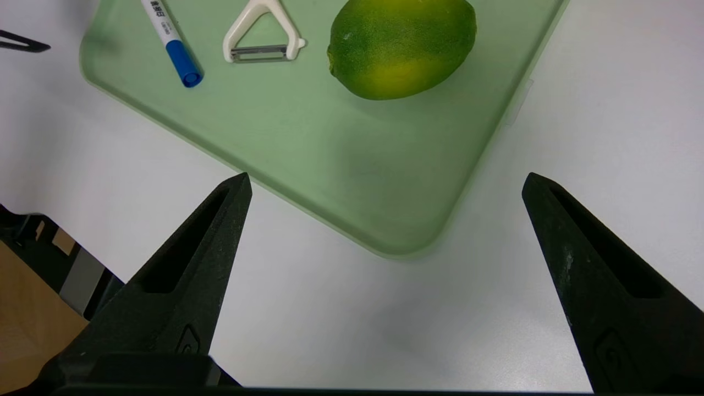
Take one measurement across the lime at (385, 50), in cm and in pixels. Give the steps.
True span ≈ 8.2 cm
Edges: (327, 50), (471, 50)
Span in pixels = 471 − 327 = 144 px
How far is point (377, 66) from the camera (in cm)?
19.2
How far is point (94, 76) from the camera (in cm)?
34.1
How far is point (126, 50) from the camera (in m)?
0.332
